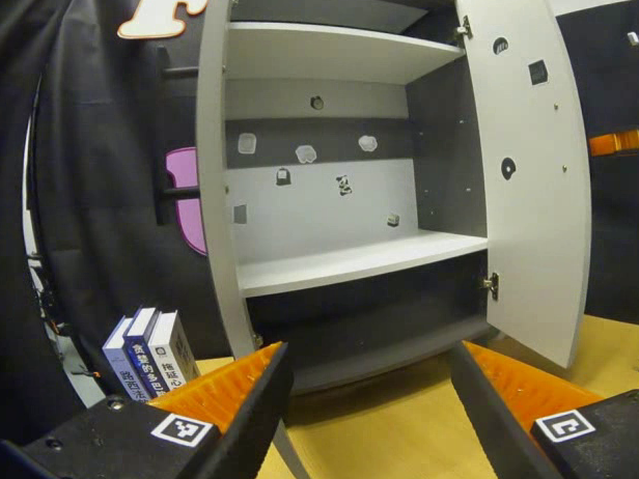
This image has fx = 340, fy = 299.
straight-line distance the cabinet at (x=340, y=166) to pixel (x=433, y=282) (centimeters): 40.5
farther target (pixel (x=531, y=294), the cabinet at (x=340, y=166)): cabinet at (x=340, y=166)
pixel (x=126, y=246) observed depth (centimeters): 71.1
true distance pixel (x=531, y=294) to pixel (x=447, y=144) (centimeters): 41.1
